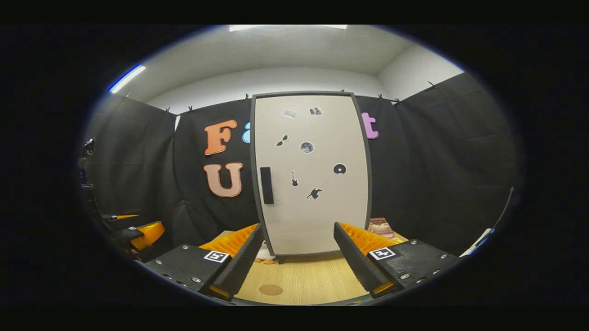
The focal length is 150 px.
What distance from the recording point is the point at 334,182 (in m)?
0.47

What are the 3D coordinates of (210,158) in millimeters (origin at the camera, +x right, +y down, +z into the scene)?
(-702, -100, 1054)

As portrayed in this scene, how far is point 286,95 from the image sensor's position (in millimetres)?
481

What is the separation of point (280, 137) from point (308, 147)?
0.322 ft

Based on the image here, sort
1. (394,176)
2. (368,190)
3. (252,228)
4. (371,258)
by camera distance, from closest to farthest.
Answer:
(371,258) < (252,228) < (368,190) < (394,176)

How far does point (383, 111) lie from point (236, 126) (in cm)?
127.5

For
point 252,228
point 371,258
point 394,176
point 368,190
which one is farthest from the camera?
point 394,176

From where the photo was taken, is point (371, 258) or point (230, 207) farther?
point (230, 207)

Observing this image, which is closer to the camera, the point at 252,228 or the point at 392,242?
the point at 392,242

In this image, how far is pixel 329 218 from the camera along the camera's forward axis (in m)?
0.48

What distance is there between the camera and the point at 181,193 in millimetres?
1044

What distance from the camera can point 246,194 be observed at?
104.9 centimetres

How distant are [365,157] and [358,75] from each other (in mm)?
2029

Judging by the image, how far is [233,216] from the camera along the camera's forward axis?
3.469ft

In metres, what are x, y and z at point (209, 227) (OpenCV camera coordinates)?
(-0.768, 0.587, 1.040)

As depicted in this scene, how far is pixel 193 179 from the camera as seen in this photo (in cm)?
105.9

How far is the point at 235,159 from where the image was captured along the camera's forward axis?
1043 millimetres

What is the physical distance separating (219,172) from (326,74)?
6.242 ft

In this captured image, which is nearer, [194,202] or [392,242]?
[392,242]

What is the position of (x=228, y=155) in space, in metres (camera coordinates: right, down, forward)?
(-0.519, -0.123, 1.045)

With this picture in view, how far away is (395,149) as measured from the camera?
40.45 inches

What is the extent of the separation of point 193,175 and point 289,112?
1.09m

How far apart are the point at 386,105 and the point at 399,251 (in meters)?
1.44
